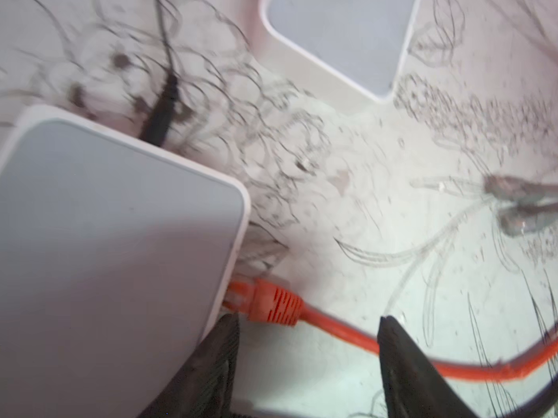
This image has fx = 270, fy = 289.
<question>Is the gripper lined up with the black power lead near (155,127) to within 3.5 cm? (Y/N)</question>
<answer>N.</answer>
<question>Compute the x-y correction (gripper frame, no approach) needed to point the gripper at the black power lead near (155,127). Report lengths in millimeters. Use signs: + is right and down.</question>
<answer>-58, -58</answer>
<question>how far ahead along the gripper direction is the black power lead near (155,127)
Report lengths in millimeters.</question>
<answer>42</answer>
